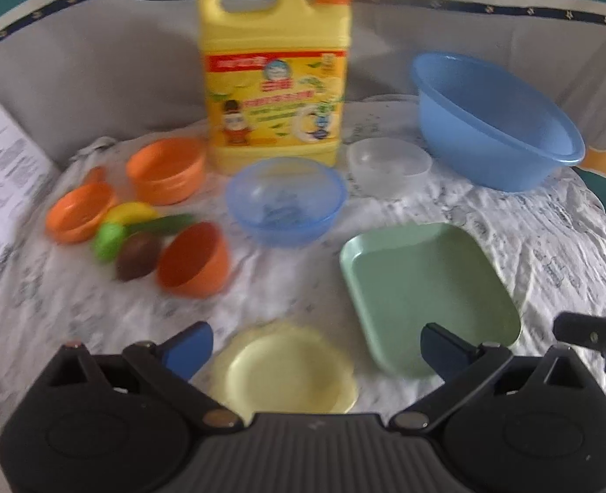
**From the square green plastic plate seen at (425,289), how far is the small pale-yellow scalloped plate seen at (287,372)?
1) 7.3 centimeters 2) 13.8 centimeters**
2

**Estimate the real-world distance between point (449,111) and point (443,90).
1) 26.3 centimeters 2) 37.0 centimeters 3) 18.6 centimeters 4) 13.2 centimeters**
3

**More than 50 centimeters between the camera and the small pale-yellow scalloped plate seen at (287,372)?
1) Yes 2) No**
2

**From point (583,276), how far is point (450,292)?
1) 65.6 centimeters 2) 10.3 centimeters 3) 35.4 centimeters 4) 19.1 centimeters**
4

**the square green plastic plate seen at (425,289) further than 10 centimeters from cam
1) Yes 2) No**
1

